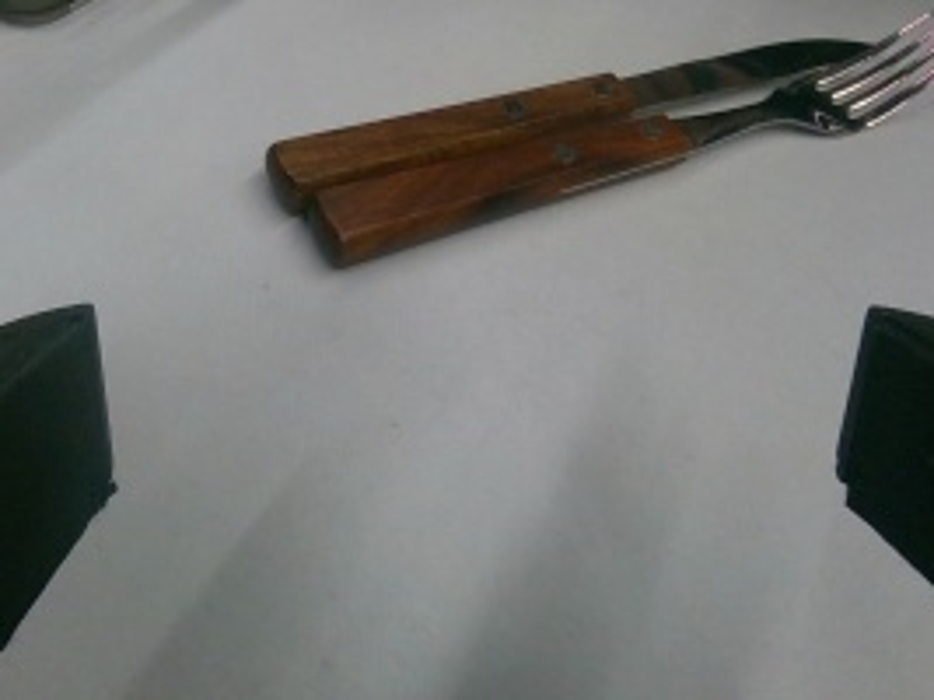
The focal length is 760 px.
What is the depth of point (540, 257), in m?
0.172
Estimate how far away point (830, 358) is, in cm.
16.5
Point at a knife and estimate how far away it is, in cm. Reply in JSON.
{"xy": [316, 162], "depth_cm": 16.4}
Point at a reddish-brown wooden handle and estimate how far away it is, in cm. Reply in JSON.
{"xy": [379, 215], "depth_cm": 15.9}
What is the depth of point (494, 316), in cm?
16.0
